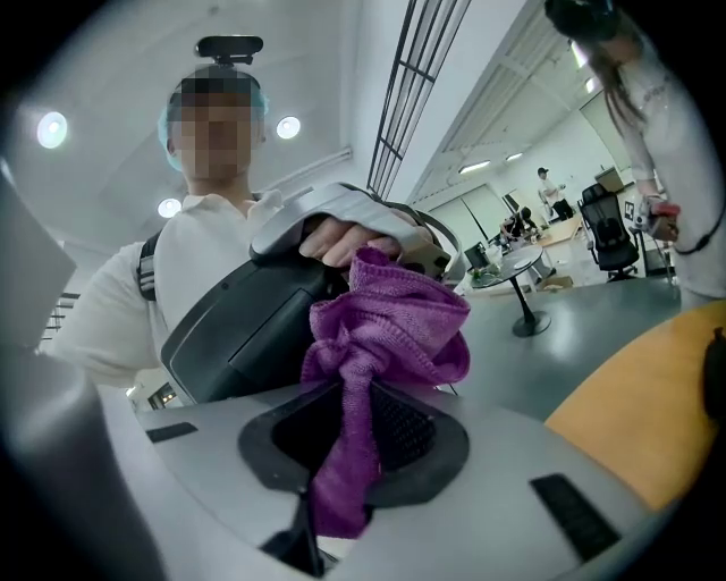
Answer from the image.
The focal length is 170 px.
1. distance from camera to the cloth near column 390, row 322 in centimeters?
10.3
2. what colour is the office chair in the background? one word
Black
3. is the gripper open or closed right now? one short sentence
The gripper is closed on the item it's holding.
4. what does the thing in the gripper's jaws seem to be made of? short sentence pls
It seems to be made of soft, fuzzy fabric, like a microfibre towel.
